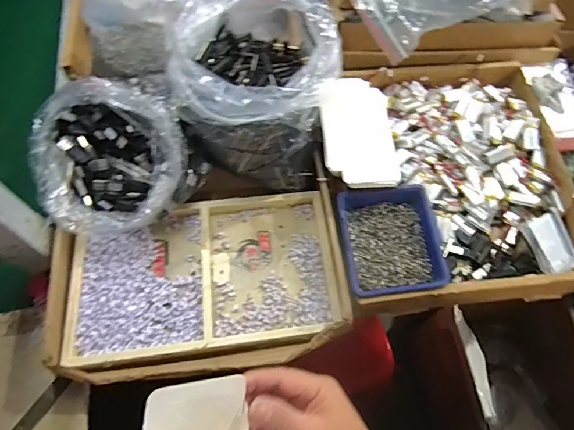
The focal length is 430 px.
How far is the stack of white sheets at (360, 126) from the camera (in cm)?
59.4
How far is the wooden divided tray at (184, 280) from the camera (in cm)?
55.1
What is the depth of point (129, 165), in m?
0.497
